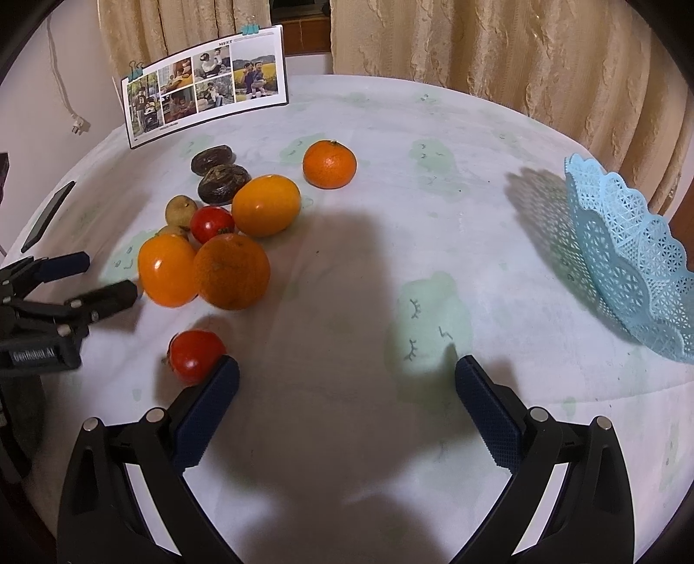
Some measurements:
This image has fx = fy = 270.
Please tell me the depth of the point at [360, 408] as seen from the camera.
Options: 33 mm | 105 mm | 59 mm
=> 105 mm
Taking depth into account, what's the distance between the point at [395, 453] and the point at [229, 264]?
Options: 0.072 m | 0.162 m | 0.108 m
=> 0.108 m
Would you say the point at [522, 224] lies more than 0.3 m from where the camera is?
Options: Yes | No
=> No
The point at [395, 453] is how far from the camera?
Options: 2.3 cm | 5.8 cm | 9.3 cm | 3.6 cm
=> 9.3 cm
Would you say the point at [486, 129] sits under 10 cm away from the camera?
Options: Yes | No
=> No
